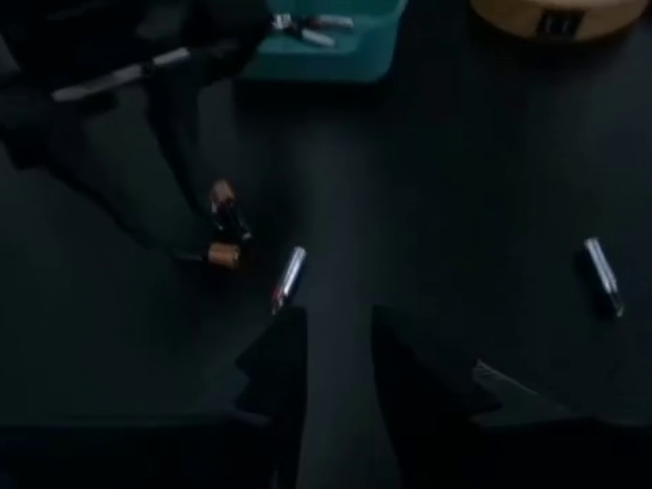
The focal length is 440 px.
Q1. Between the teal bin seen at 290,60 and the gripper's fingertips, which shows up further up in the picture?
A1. The teal bin seen at 290,60.

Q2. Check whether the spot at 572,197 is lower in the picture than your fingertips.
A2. No.

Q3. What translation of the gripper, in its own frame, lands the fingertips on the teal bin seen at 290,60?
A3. Left by 0.013 m; up by 0.070 m; forward by 0.266 m.

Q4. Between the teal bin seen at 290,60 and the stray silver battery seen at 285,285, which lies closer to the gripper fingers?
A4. The stray silver battery.

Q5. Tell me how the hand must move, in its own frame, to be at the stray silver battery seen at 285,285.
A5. Left by 0.015 m; down by 0.059 m; forward by 0.143 m.

